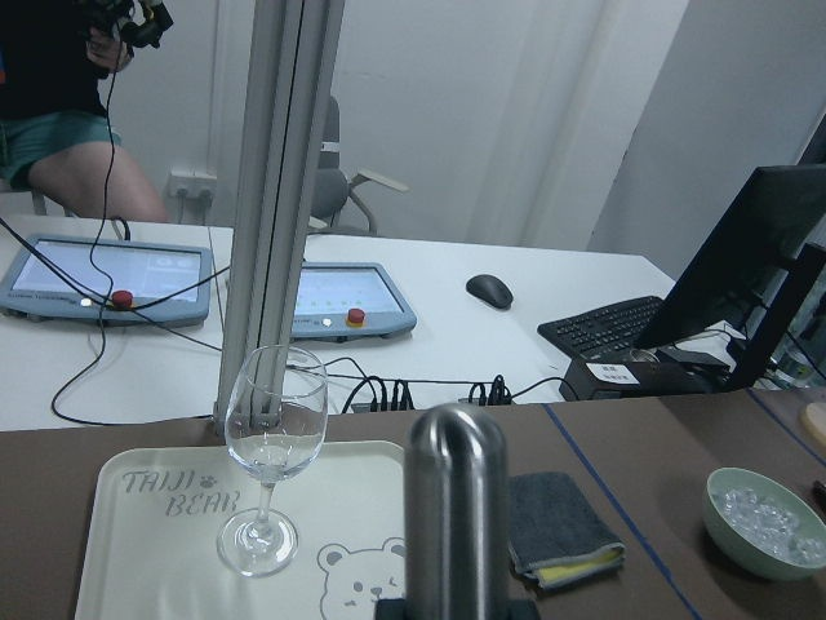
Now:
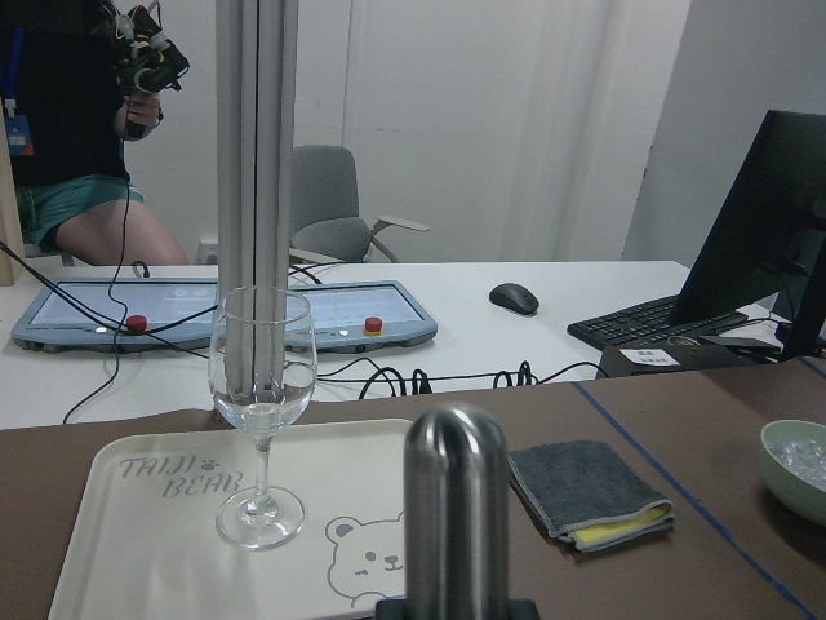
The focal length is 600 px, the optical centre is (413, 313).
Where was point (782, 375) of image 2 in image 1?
[730, 406]
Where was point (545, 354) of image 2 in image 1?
[516, 357]
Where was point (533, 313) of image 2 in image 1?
[507, 307]
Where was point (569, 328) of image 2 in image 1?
[540, 329]
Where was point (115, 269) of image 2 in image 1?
[95, 227]
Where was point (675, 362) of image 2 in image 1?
[635, 380]
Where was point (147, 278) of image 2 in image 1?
[129, 241]
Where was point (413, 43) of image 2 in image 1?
out of view
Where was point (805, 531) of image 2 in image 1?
[733, 573]
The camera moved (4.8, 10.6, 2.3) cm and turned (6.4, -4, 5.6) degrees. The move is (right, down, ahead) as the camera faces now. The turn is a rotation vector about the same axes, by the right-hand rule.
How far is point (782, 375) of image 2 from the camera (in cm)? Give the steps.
In image 1: (730, 406)
Lens distortion: small
With the camera's turn undone = (730, 406) rotated by (-6.4, 4, -5.6) degrees = (805, 446)
Disparity in y = 446 - 375 = 71 px
Pixels from centre = 446 - 313 = 133 px
Depth = (focal length · move down - pixels from centre · move ahead) / disparity = (600 · 10.6 - 133 · 2.3) / 71 = (6360 - 305.9) / 71 = 6054.1 / 71 = 85.3 cm
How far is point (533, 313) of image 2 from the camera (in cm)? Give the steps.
In image 1: (507, 307)
Lens distortion: small
With the camera's turn undone = (507, 307) rotated by (-6.4, 4, -5.6) degrees = (553, 363)
Disparity in y = 363 - 313 = 50 px
Pixels from centre = 363 - 313 = 50 px
Depth = (focal length · move down - pixels from centre · move ahead) / disparity = (600 · 10.6 - 50 · 2.3) / 50 = (6360 - 115) / 50 = 6245 / 50 = 124.9 cm
